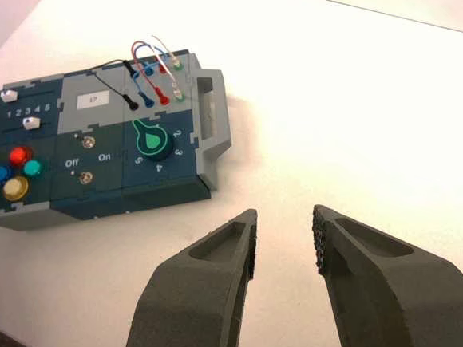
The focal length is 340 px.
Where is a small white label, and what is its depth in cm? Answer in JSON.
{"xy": [90, 100], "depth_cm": 49.7}
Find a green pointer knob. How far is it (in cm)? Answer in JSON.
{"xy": [154, 139], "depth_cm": 43.7}
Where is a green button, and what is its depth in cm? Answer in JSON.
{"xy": [32, 167], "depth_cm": 45.3}
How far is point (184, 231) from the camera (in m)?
0.492
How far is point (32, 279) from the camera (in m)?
0.487
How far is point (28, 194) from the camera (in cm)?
44.4
